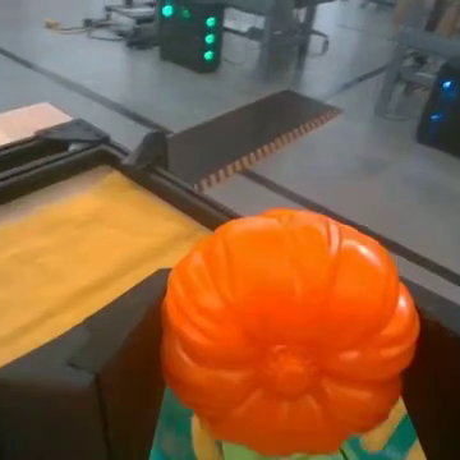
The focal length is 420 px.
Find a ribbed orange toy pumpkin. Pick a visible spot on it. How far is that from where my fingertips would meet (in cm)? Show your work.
Where the fingertips would meet: at (273, 298), depth: about 10.9 cm
Ribbed orange toy pumpkin: at (293, 323), depth: about 7.8 cm
Forward = object depth - fingertip depth = 7.8 - 10.9 = -3.1 cm
Right of the fingertips: about 0.1 cm
Down from the fingertips: about 0.0 cm
Distance = sqrt(forward^2 + right^2 + down^2) = sqrt((-3.1)^2 + 0.1^2 + 0.0^2) = 3.1 cm
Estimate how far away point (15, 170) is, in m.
0.410
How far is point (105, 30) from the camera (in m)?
3.701
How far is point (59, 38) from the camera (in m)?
3.408
